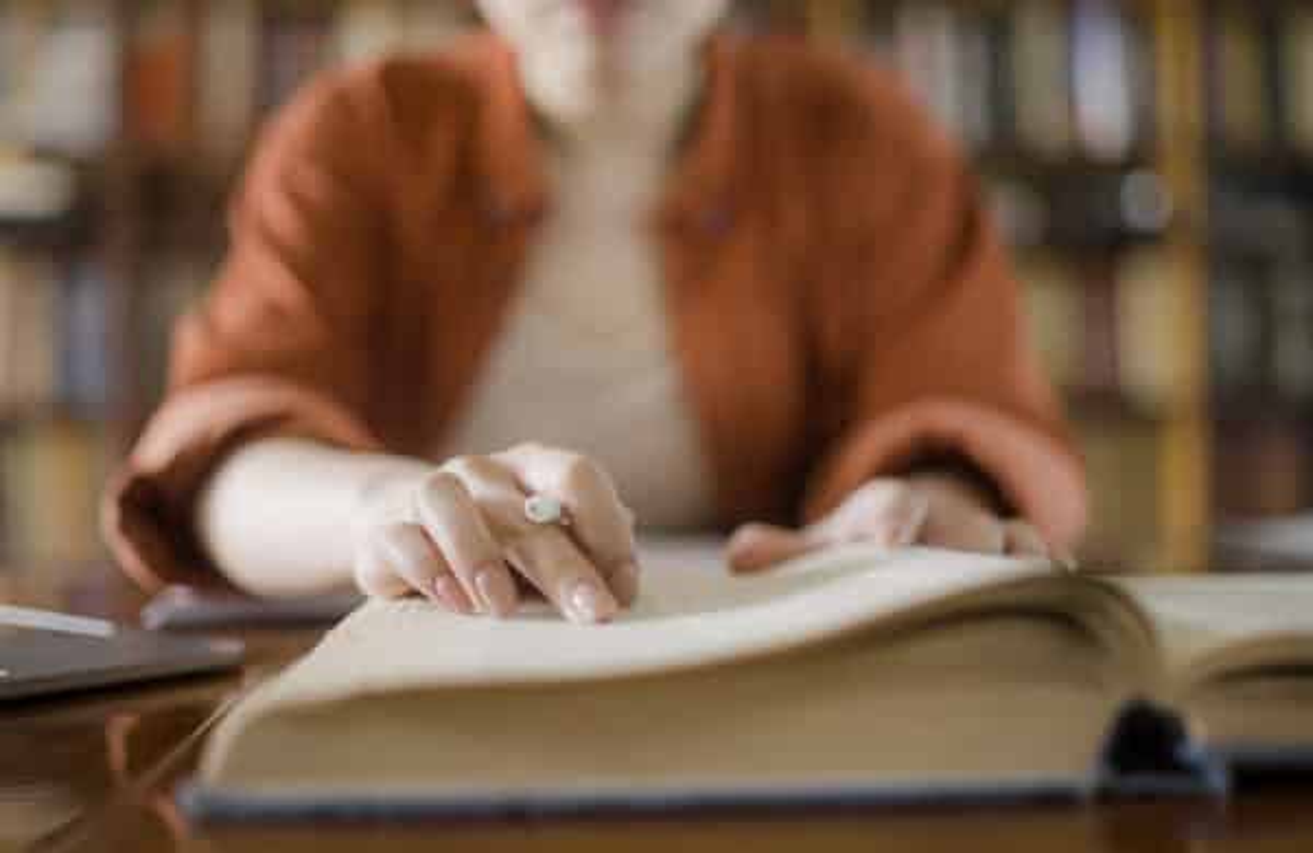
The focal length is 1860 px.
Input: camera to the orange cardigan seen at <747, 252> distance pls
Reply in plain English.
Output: Depth: 1135 millimetres.
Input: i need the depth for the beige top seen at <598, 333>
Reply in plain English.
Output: Around 1136 millimetres.
